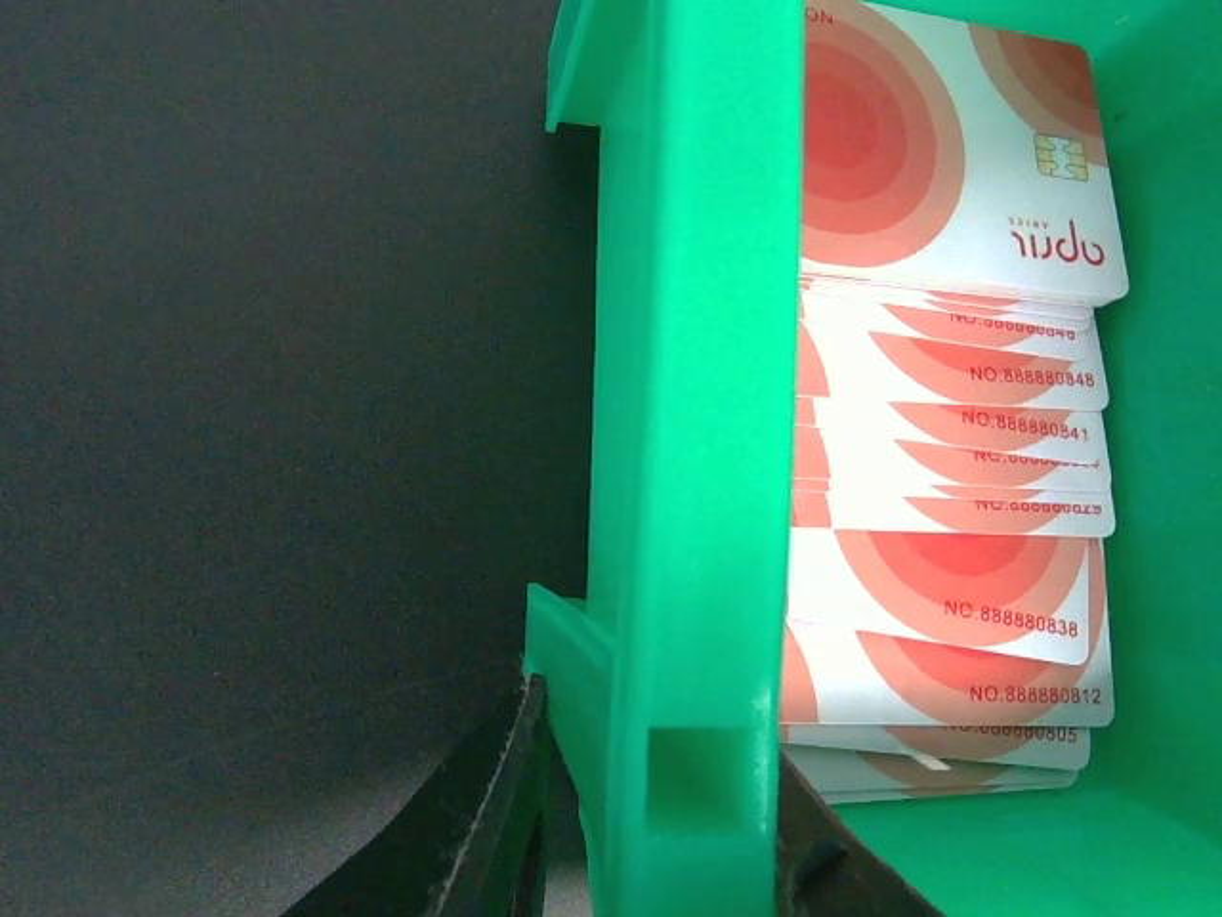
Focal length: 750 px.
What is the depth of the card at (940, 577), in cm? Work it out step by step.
True size ~ 1.8 cm
Endpoints: (937, 643), (942, 536)
Size in the image = sqrt((942 - 937)**2 + (643 - 536)**2) = 107 px
Distance from the camera = focal length * true size / size in the image = 750 * 1.8 / 107 = 12.6 cm
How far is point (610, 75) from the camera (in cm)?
10.0
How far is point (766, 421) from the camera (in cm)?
5.7
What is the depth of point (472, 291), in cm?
12.5
